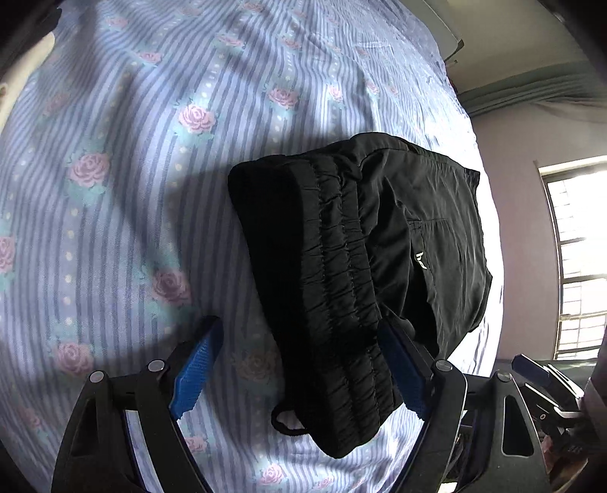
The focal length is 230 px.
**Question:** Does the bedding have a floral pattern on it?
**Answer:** Yes, it has a pattern of pink roses.

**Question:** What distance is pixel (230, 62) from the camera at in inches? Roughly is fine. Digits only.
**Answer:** 4

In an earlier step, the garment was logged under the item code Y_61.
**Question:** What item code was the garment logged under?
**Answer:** Y_61

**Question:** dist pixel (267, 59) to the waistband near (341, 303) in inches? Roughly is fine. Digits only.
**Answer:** 7

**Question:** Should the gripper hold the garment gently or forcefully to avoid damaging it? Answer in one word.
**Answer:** Gently

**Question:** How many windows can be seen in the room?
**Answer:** One window

